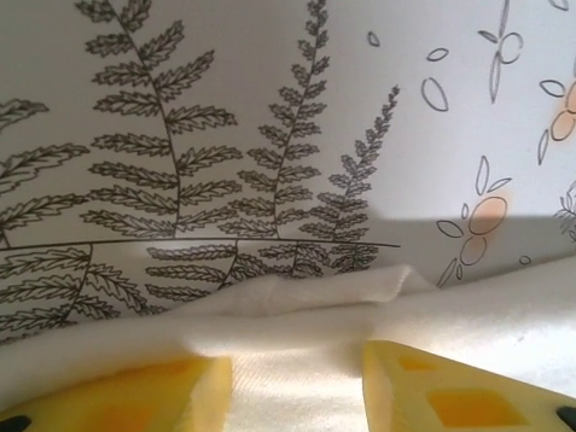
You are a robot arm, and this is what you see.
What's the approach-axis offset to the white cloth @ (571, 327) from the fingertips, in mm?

Roughly 24 millimetres.

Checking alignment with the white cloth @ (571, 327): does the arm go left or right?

Right.

